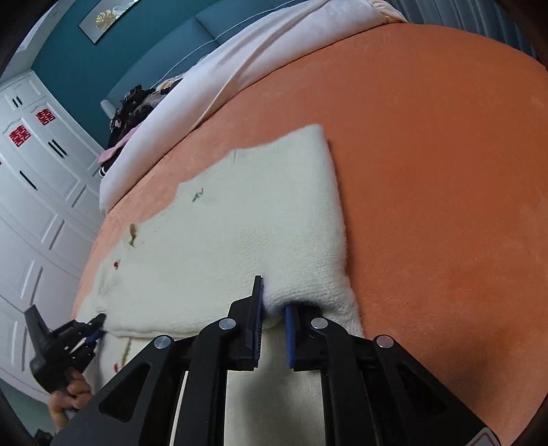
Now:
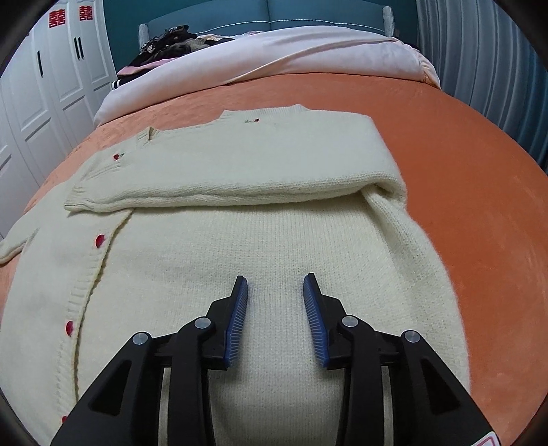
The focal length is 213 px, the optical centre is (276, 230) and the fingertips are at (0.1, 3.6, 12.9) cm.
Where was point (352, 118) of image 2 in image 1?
[288, 144]
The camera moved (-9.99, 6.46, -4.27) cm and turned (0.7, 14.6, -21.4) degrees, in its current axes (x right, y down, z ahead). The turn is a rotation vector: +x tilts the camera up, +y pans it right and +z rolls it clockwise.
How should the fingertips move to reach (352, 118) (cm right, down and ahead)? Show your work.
Same point in image 1: (288, 144)
Lens distortion: too large to triangulate
Depth by eye ~ 21.4 cm
Right of the camera ~ 9.0 cm
Down from the camera ~ -13.3 cm
Offset = (right, down, depth) - fingertips = (9.0, -13.3, 21.4) - (0.1, 3.6, 12.9) = (8.9, -16.9, 8.5) cm
Between the fingers? no
